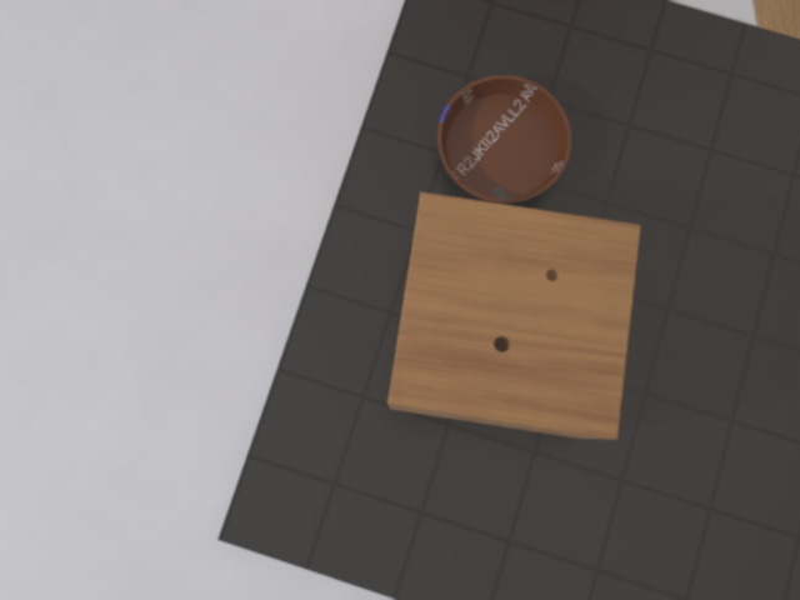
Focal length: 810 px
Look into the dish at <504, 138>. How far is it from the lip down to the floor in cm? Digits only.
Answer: 1.1
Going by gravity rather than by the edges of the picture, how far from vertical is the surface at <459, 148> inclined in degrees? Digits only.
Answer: 90
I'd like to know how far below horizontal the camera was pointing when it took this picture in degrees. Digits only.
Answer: 80
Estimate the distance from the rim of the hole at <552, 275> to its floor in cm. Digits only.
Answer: 0.3
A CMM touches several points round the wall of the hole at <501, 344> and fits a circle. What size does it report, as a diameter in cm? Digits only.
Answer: 0.6
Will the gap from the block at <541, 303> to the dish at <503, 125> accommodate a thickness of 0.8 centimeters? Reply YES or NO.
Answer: YES
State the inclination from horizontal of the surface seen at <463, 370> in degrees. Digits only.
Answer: 0
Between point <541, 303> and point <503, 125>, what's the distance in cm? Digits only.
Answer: 11.7
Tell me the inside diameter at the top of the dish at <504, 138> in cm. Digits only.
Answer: 6.0
